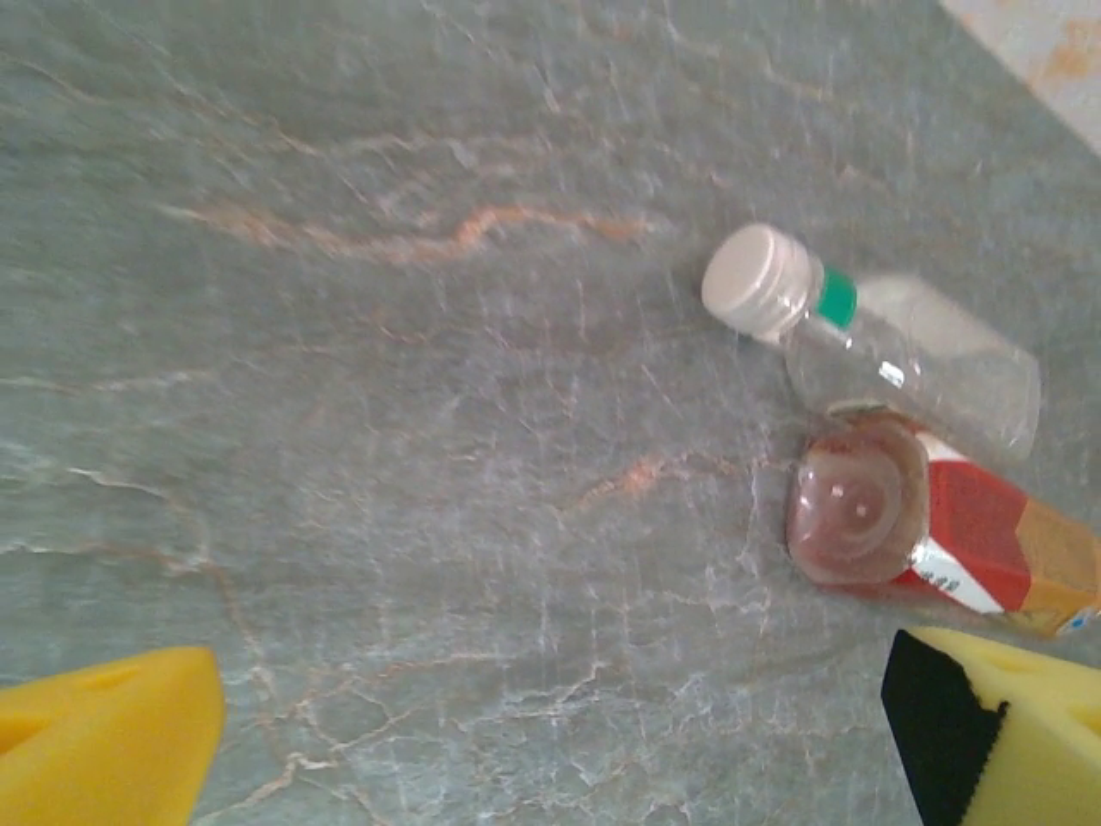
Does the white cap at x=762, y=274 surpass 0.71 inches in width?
yes

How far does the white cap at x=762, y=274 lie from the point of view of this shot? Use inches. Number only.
9.8

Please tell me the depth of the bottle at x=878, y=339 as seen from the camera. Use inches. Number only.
10.6

